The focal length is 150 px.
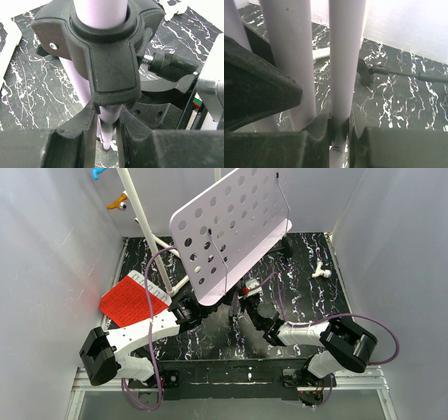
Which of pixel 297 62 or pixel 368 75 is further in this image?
pixel 368 75

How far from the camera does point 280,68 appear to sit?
0.07 metres

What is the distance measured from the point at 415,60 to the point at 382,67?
20.9 cm

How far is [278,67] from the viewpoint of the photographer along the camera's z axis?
0.07m

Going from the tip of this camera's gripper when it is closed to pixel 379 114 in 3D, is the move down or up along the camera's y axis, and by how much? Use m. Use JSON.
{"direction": "down", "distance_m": 0.052}

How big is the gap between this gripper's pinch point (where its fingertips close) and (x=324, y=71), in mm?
291

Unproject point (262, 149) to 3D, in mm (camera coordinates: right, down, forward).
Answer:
(-15, 13, 32)

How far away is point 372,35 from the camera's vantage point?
0.57m

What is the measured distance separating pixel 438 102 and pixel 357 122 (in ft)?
1.31

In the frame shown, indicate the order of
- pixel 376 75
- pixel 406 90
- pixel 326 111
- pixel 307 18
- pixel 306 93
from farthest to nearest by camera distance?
pixel 376 75 → pixel 406 90 → pixel 326 111 → pixel 306 93 → pixel 307 18

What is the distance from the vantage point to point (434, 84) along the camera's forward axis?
17.28 inches

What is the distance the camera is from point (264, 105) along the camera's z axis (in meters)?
0.07

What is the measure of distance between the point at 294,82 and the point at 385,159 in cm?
5.3

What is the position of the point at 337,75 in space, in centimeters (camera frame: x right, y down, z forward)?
(0.1, -0.5, 8.1)

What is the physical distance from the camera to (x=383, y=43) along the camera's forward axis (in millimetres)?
569

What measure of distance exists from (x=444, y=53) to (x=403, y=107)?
296 mm

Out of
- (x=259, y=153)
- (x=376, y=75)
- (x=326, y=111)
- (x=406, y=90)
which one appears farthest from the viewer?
(x=376, y=75)

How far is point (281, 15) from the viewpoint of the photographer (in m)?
0.06

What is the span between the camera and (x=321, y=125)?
3.42 inches

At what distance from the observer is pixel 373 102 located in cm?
37.2

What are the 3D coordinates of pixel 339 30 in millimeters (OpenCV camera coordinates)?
(2, -23, 66)

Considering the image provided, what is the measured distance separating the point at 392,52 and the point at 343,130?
49.3 cm

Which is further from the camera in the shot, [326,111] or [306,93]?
[326,111]

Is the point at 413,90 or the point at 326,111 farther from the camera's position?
the point at 413,90

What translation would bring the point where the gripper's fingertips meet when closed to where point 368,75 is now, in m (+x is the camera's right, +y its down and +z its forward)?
(0.085, -0.041, 0.244)

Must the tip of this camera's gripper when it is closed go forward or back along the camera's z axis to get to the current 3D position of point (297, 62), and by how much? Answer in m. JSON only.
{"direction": "back", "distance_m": 0.077}
